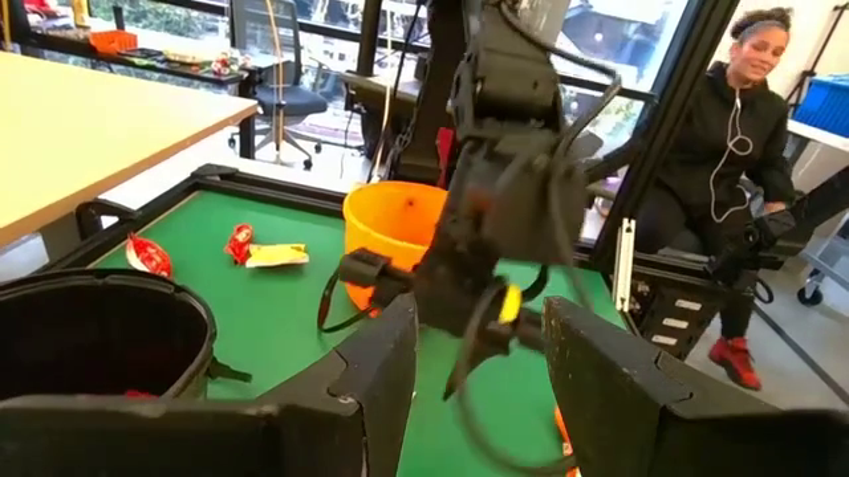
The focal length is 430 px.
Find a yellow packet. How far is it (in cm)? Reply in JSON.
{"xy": [269, 256], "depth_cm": 58.3}
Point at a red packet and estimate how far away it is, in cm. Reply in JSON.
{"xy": [149, 259], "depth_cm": 53.1}
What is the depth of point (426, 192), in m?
0.606
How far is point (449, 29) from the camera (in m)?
0.511
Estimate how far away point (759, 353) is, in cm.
207.6
